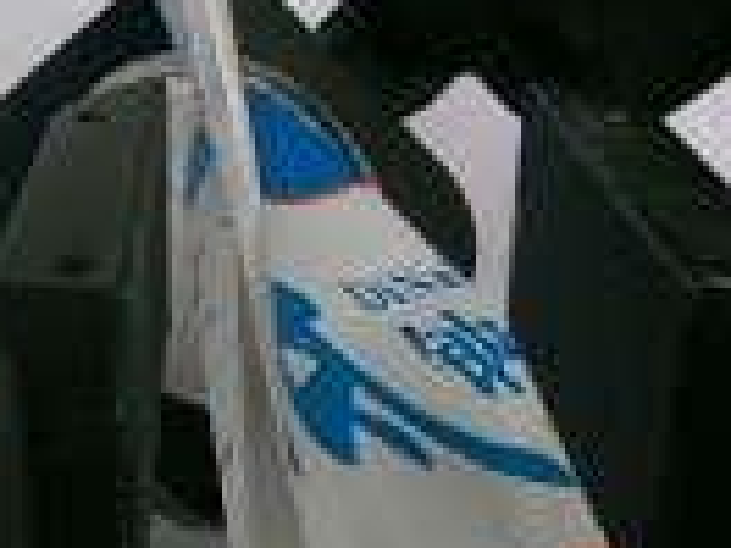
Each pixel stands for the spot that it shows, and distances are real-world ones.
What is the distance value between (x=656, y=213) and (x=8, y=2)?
21.0 cm

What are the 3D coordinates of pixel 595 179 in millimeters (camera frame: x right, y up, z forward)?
(17, 7, 91)

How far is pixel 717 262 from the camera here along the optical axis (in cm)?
8.0

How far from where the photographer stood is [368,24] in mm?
202

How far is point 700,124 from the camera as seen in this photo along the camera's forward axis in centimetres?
35.9

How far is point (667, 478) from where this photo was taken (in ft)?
0.27

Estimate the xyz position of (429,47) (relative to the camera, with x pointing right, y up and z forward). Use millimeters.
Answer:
(10, 38, 203)

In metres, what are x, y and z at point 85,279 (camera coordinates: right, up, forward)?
(-0.018, 0.000, 0.075)

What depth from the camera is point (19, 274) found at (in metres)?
0.07

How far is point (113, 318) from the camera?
7.4 centimetres

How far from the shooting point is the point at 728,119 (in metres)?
0.37

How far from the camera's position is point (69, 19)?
10.53 inches

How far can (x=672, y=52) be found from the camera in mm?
185
